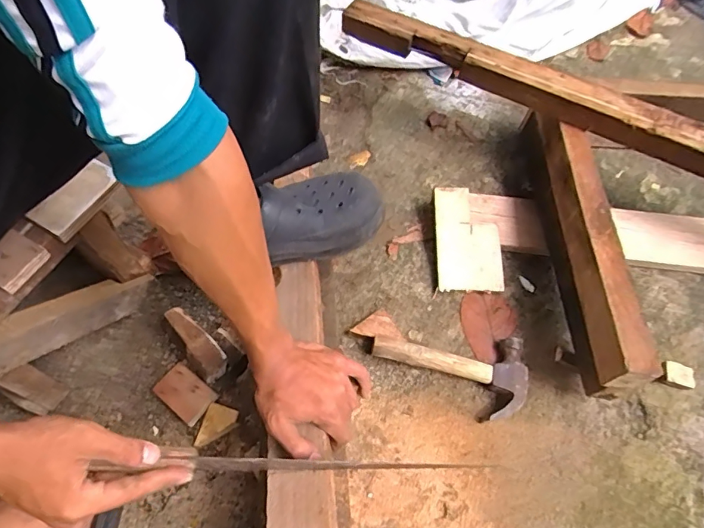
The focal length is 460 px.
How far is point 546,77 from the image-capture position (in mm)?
762

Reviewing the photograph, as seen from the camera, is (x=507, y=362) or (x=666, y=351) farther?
(x=666, y=351)

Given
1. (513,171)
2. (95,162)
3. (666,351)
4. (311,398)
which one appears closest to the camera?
(311,398)

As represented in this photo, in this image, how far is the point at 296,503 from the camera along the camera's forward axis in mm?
420

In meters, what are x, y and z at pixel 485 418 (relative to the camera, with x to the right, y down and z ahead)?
(0.184, 0.215, 0.663)

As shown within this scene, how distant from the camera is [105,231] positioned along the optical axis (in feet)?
1.853

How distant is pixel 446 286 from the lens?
744mm

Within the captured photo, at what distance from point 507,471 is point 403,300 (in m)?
0.273

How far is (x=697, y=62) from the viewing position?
1.084 meters

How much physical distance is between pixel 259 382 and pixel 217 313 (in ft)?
0.988

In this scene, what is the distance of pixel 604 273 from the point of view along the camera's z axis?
2.035ft

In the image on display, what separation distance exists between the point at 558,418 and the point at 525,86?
500 mm

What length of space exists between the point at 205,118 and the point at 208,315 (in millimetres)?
499

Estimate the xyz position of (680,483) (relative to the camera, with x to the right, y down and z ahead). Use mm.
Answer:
(428, 288, 651)

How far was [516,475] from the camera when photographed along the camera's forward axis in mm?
634

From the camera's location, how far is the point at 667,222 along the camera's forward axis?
844mm

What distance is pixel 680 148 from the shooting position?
28.12 inches

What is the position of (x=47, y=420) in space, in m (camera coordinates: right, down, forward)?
(-0.228, 0.117, 0.324)

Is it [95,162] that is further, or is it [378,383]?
[378,383]

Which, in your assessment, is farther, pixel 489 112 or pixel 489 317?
pixel 489 112

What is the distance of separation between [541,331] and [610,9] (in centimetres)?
81.8

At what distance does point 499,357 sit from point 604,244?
0.207m

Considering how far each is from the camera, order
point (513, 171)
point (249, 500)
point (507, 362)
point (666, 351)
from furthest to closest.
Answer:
point (513, 171), point (666, 351), point (507, 362), point (249, 500)
